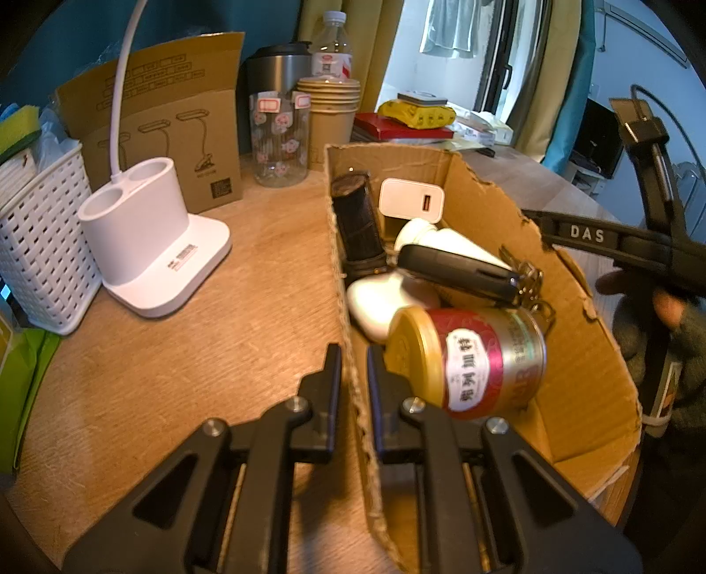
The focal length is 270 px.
So how much further back is the printed carton at (176, 111) than the spot at pixel (439, 492), then?
A. 111 mm
B. 891 mm
C. 223 mm
D. 445 mm
Answer: A.
How far is the white charger at (410, 201) from me, looking through this camera?
A. 189 mm
B. 411 mm
Answer: A.
Which is at a greater distance from the camera, the black car key at (459, 270) or the dark cylinder at (357, 225)?
A. the black car key
B. the dark cylinder
Answer: B.
Depth of the spot at pixel (475, 147) from the viewer?
A. 232 mm
B. 889 mm
C. 119 mm
D. 454 mm
Answer: D.
Let me know the depth of the open cardboard box at (481, 208).
A. 191 mm
B. 47 mm
C. 95 mm
Answer: A.
